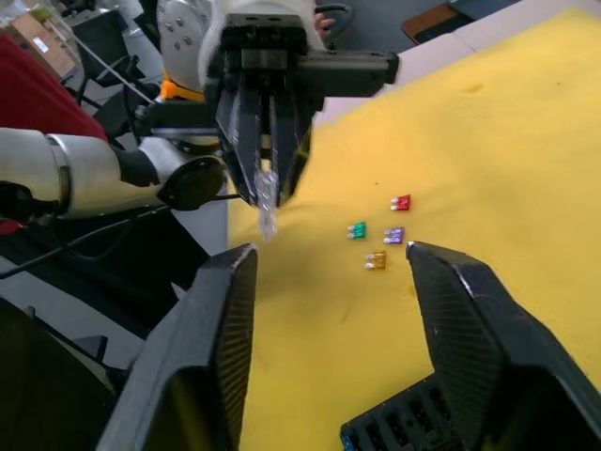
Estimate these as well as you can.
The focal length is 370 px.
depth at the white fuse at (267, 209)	11.5 cm.
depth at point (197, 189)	34.8 cm.
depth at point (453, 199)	35.9 cm.
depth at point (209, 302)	6.6 cm.
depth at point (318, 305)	34.0 cm.
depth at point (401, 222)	36.5 cm.
